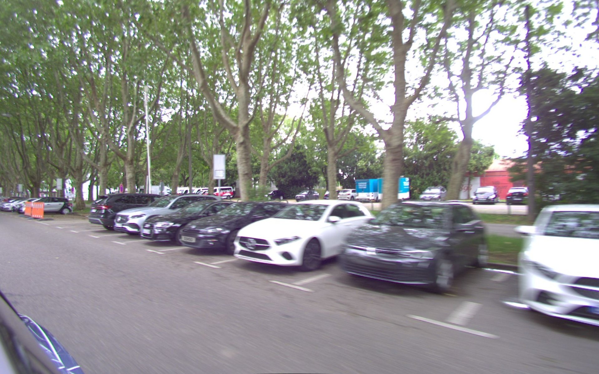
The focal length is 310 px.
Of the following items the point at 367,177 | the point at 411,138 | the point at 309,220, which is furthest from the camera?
the point at 367,177

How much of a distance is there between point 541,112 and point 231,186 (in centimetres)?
5497

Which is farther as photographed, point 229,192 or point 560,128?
point 229,192

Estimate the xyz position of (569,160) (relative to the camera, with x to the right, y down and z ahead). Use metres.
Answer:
(11.12, -0.99, 12.61)

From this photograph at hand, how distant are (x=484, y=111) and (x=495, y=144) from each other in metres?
21.0

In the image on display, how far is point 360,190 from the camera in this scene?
1396 inches

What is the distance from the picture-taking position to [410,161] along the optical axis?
119 ft

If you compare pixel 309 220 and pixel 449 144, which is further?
pixel 449 144

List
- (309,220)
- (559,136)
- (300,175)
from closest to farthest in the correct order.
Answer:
1. (309,220)
2. (559,136)
3. (300,175)

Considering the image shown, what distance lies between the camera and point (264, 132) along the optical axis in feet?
93.4

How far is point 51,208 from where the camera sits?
88.8 ft

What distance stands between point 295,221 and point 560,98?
11613 mm

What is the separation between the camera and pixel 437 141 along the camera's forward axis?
71.1 ft

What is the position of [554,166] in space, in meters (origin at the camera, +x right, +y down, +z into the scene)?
(10.51, -0.77, 12.59)

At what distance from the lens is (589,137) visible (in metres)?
13.9

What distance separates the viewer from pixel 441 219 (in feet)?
24.7

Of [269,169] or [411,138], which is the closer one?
[269,169]

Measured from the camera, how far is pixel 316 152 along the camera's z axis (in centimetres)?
4309

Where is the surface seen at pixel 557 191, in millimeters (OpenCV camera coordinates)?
(10511, 234, 12434)

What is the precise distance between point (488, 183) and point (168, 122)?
42303 mm

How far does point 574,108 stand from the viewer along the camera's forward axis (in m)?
11.2

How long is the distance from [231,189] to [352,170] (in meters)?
27.0

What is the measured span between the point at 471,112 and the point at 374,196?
65.9ft
